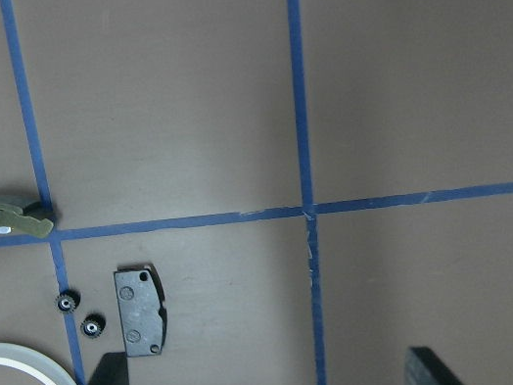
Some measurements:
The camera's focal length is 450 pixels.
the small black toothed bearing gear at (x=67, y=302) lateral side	left
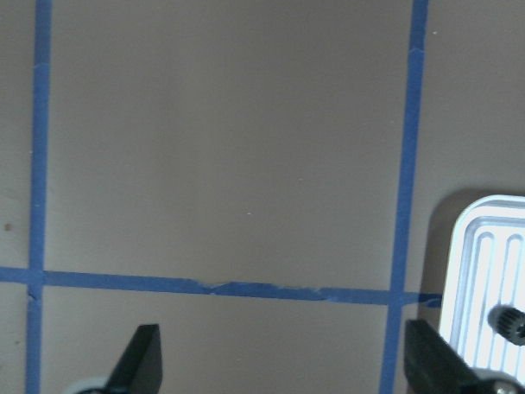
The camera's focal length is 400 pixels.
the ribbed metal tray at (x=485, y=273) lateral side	right
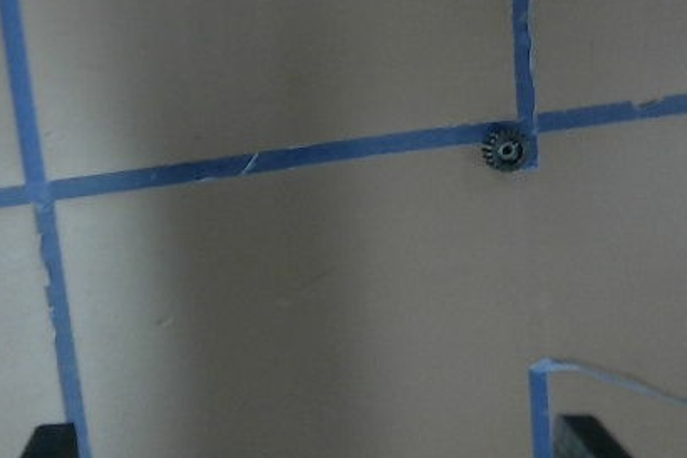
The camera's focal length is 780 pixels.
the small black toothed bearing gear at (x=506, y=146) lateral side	right
